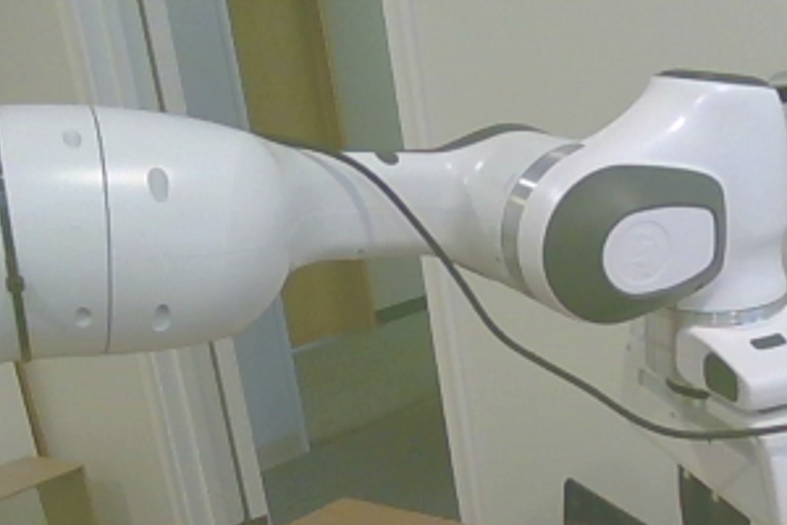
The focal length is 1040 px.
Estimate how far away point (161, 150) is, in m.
0.42
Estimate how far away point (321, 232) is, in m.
0.56
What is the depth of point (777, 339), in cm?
59.2
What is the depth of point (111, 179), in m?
0.42
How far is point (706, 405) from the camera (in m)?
0.64
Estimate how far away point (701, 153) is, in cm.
55.2
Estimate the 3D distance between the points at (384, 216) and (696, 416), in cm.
23.3
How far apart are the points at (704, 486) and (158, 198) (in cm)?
41.7
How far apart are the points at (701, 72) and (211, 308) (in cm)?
29.3
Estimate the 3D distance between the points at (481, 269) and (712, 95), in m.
0.17
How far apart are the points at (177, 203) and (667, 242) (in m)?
0.25
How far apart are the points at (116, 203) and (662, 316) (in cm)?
32.3
